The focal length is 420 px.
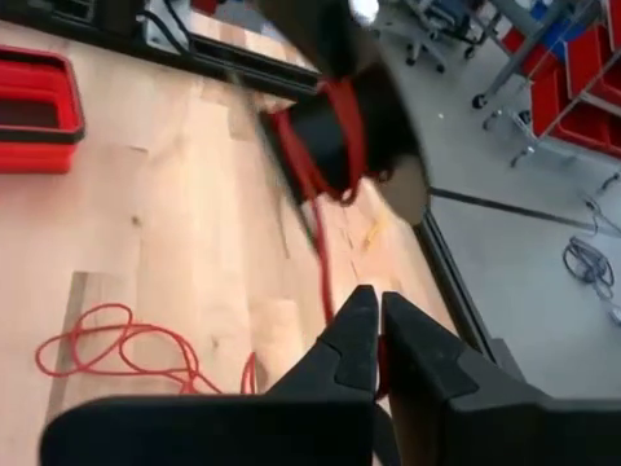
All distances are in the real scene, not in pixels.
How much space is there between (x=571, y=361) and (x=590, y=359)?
0.472 feet

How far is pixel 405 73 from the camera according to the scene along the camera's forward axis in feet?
10.186

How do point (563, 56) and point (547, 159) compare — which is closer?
point (563, 56)

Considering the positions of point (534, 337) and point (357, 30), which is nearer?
point (357, 30)

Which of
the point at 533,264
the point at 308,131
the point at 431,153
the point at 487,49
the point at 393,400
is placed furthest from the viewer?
the point at 487,49

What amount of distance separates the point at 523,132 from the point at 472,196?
1.190m

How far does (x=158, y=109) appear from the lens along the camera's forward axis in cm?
48.6

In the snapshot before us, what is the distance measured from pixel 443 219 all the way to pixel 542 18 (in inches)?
76.65

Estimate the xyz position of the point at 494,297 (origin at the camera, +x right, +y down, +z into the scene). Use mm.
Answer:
(797, 277, 1753)

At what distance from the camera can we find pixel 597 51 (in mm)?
2396

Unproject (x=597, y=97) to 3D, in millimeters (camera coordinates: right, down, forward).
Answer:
(1805, -853, 2499)

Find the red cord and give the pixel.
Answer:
[318,246]

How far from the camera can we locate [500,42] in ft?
10.545

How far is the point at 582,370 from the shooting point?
1.655 meters

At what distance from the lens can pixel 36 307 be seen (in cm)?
29.7

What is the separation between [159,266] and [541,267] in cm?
215.2

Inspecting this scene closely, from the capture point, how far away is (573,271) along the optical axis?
2.150 m

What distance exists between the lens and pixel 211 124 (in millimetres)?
506
